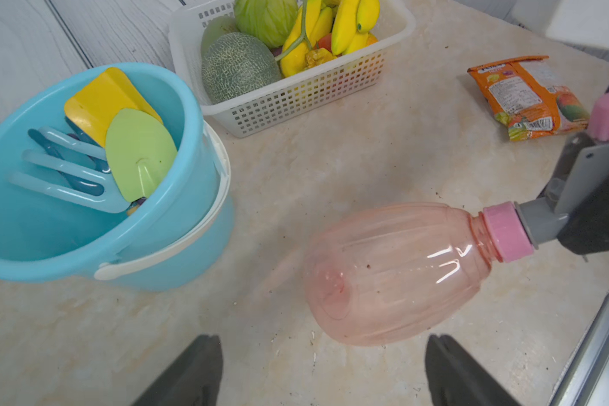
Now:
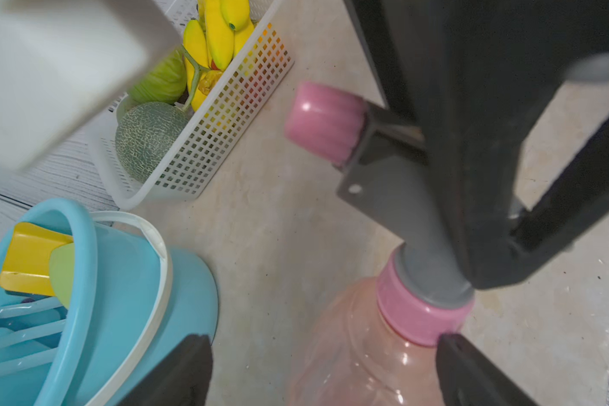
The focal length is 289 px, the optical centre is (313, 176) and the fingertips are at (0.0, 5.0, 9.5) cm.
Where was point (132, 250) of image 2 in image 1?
[204, 153]
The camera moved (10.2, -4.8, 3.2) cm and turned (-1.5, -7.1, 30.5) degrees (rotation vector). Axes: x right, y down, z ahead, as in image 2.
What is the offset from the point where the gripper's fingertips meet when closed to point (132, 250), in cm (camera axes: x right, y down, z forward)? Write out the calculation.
Same point in image 1: (204, 153)
Lens distortion: small
Corrected for the turn = (204, 153) rotated by (1.5, 7.1, -30.5) degrees = (243, 194)
Disparity in x = 243 - 132 = 111 px
Pixels from centre = 243 - 313 = -70 px
Depth = (focal length * move right - pixels from centre * move ahead) / disparity = (289 * 10.2 - (-70) * 3.2) / 111 = (2947.8 - (-224)) / 111 = 3171.8 / 111 = 28.6 cm
Right of the camera ≈ -18.0 cm
Down from the camera ≈ 6.9 cm
From the fingertips = (right, down, depth) - fingertips = (-18.0, 6.9, 28.6) - (0.0, 5.0, 9.5) = (-18.0, 1.9, 19.1) cm
Between the fingers? no
